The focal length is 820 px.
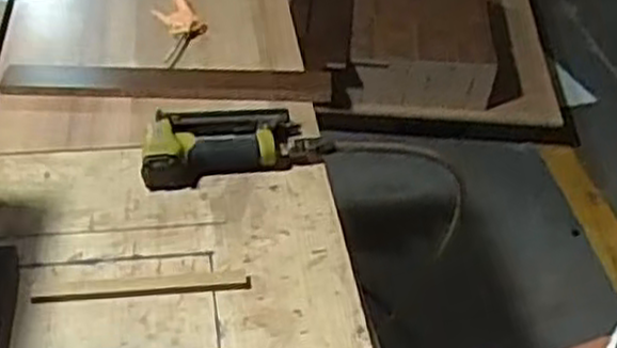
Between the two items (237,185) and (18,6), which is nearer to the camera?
(237,185)

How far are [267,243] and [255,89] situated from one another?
345 millimetres

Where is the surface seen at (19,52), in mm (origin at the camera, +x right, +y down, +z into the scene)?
(-468, -196, 1319)

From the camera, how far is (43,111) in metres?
1.192

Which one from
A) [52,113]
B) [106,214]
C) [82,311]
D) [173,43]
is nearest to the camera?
[82,311]

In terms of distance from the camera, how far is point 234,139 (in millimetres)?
1119

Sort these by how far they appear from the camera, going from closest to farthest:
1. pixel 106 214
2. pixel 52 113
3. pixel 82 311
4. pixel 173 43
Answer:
pixel 82 311 → pixel 106 214 → pixel 52 113 → pixel 173 43

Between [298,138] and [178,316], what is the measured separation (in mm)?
358

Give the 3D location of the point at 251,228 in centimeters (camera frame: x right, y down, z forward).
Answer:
(-7.0, 6.7, 99.9)

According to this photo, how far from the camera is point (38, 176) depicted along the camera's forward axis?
1084 millimetres

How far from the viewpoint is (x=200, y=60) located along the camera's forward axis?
1362mm

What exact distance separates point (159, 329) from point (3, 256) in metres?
0.220

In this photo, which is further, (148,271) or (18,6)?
(18,6)

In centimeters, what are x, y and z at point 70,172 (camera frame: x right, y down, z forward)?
(-32.0, -0.3, 109.0)

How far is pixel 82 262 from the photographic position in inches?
36.77

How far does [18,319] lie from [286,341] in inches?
11.47

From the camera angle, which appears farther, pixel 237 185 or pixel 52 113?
pixel 52 113

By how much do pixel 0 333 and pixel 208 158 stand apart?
0.363 metres

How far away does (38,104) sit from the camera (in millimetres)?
1208

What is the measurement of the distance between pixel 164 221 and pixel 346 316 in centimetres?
27.0

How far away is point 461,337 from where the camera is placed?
7.113 ft

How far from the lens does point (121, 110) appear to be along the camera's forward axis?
1.222 metres

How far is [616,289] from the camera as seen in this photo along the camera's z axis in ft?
7.924
